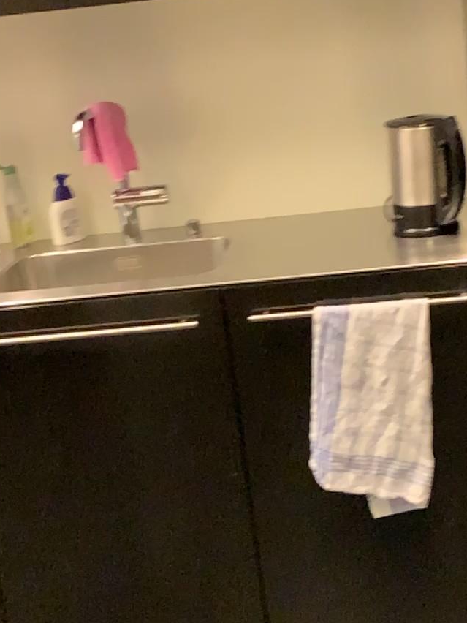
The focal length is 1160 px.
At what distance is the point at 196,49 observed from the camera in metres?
2.73

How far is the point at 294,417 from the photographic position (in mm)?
2300

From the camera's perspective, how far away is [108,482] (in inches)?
94.1

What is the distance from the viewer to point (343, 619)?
7.99 ft

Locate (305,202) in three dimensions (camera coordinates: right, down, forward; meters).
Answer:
(0.17, -0.26, 2.79)

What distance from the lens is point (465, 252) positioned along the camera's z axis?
229cm

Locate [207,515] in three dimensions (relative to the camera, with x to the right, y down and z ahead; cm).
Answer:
(-5, 42, 239)

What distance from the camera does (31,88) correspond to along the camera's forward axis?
2.80 meters

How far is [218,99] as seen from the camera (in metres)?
2.75

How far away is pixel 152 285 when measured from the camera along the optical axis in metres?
2.32

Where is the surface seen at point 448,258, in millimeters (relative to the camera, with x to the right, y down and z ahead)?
(422, -105, 2260)

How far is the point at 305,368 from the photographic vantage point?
2.26 metres
